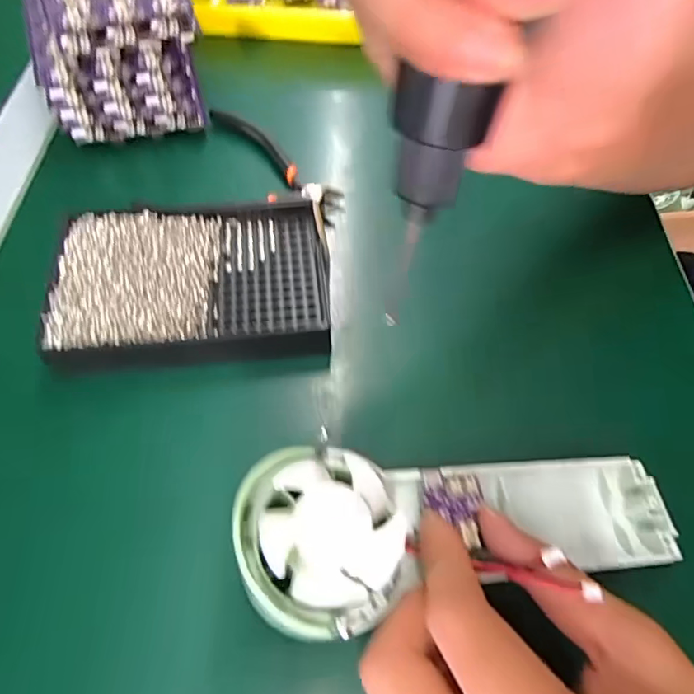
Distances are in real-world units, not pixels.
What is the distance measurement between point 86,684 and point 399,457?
0.35 meters

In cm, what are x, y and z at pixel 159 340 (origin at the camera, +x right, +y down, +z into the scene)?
(-8.9, -0.3, 24.1)

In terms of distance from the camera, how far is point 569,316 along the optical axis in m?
0.31

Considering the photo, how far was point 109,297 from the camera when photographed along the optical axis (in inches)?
9.68

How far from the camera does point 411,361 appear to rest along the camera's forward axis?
30.8 centimetres

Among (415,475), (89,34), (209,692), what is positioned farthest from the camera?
(209,692)

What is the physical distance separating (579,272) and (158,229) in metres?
0.24

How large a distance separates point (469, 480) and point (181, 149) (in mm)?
280

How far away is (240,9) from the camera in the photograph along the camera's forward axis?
38.3cm

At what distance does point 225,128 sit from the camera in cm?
34.5

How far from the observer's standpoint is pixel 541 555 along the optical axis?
167mm

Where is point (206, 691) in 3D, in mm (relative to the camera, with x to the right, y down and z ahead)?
(-118, 288, 423)

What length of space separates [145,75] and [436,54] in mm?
274

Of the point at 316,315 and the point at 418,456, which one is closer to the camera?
the point at 316,315

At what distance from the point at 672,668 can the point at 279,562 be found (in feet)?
0.39

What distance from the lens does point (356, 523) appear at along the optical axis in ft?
0.56

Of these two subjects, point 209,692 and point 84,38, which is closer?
point 84,38

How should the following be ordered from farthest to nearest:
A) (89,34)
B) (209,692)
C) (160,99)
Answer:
(209,692) > (160,99) > (89,34)

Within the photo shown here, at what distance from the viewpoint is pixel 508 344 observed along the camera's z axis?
1.013 feet

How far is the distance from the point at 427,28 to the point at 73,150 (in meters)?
0.29

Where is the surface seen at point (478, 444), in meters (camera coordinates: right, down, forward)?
(0.077, 0.057, 0.297)

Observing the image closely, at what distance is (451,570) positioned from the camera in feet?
0.52

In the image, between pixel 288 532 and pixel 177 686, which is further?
pixel 177 686
